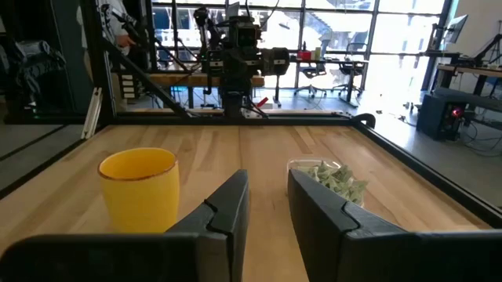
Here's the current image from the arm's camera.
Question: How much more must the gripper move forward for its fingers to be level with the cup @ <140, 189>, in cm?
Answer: That'd be 13.3 centimetres.

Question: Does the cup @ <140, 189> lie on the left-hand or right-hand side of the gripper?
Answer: For the cup @ <140, 189>, it's left.

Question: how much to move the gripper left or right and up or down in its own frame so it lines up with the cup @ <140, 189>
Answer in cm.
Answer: You'd move 12.4 centimetres to the left and 8.5 centimetres down.

